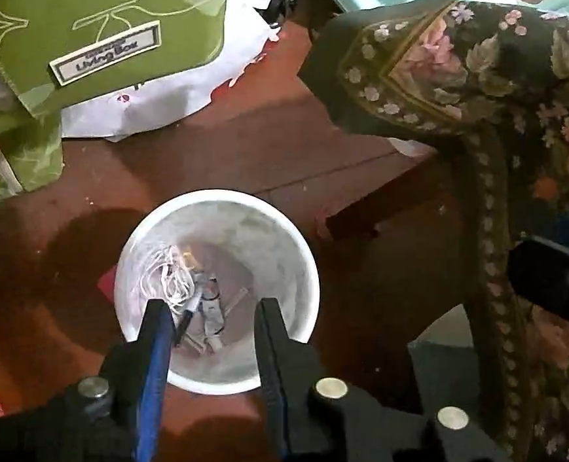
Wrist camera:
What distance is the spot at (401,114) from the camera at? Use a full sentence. The spot at (401,114) sits 0.281 m from the camera.
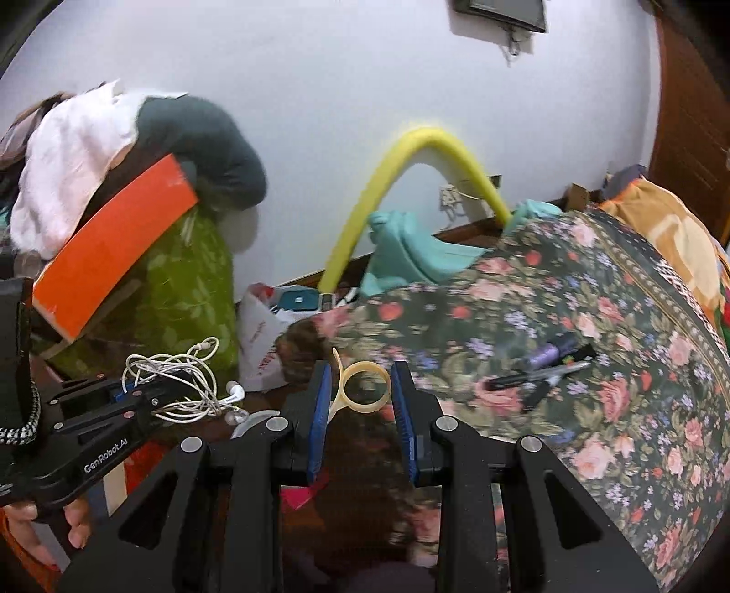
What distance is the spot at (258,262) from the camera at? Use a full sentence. The spot at (258,262) sits 0.933 m from the camera.
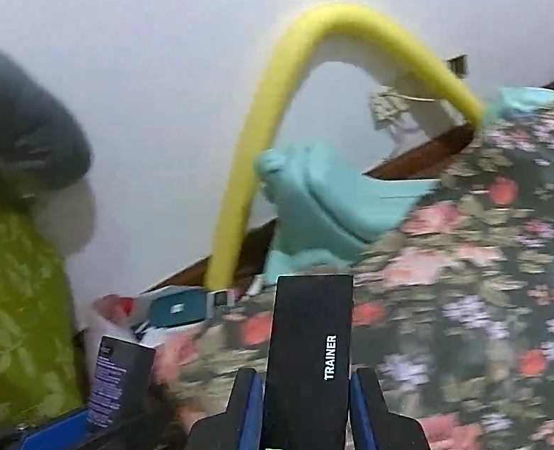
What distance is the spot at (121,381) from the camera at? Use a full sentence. The spot at (121,381) sits 0.169 m from the camera.
